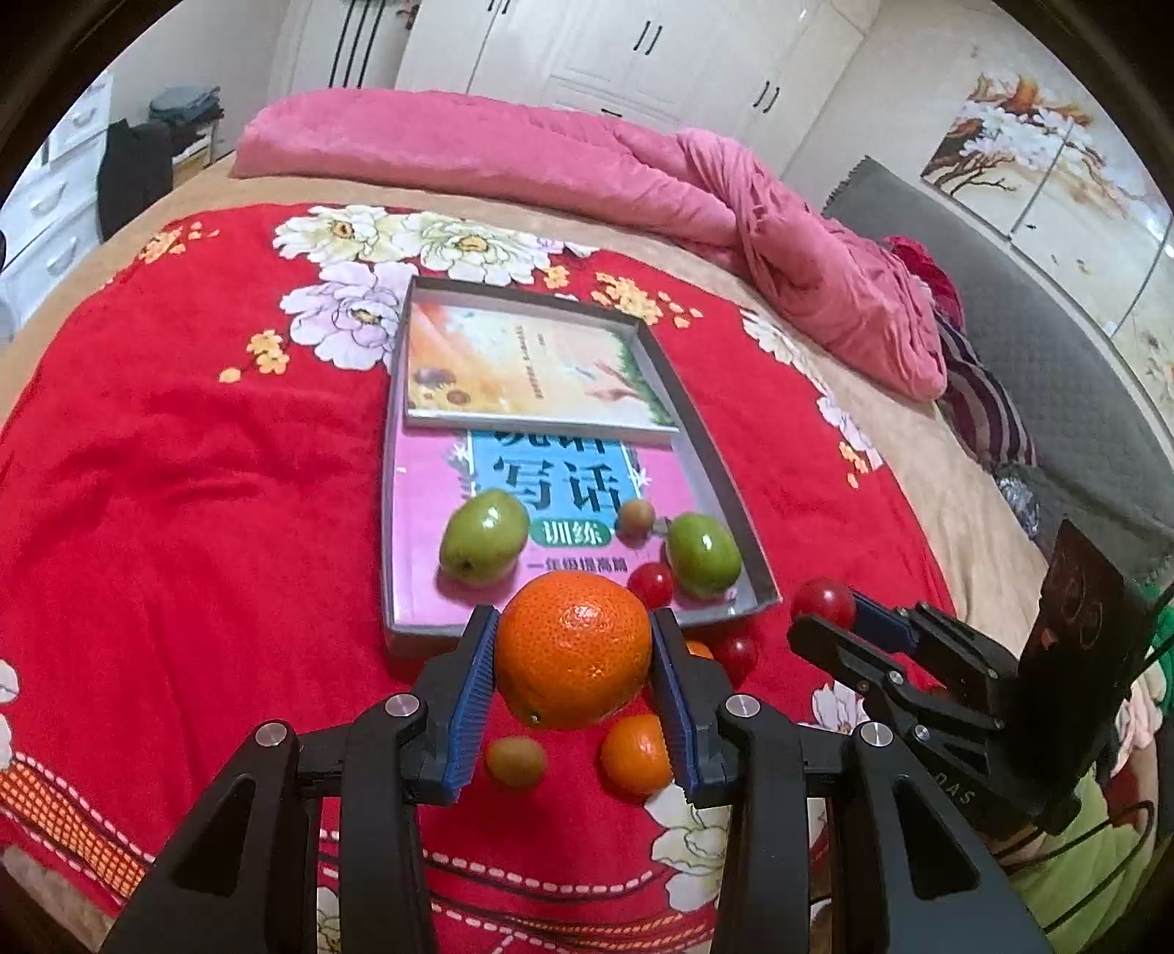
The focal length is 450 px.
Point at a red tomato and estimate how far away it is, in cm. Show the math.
Location: (654, 584)
Endpoints: (637, 567), (671, 600)
Apparent size = sqrt((671 - 637)^2 + (600 - 567)^2) = 47 px
True size ≈ 2.6 cm
Depth = focal length * true size / apparent size = 450 * 2.6 / 47 = 24.9 cm
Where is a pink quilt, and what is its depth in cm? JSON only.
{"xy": [564, 147], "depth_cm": 61.2}
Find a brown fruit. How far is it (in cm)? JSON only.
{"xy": [515, 759], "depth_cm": 17.6}
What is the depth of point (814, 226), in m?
0.57
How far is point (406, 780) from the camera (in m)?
0.06
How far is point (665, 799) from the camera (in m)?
0.20
